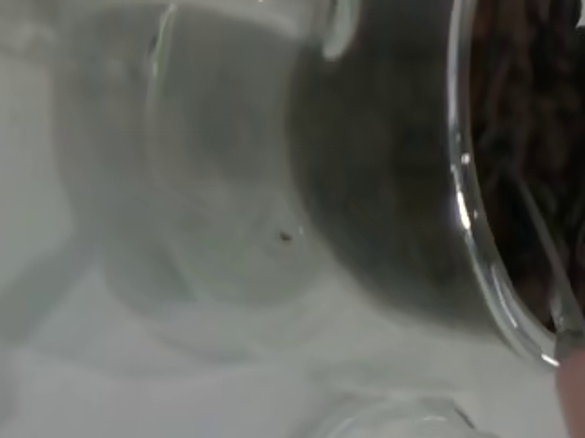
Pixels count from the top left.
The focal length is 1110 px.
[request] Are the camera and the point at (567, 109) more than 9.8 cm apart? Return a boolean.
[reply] True
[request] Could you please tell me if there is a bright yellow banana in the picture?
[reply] No, there isn't one.
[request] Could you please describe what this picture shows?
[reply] It is a blurry close-up of a clear, glass-like container with dark brown contents at the right, resting on a pale surface with a thin tool-like object reaching into it.
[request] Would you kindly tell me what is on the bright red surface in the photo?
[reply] The surface is actually whitish rather than red, and a clear container is on it.
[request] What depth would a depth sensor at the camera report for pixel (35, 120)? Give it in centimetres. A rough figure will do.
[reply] 20 cm.
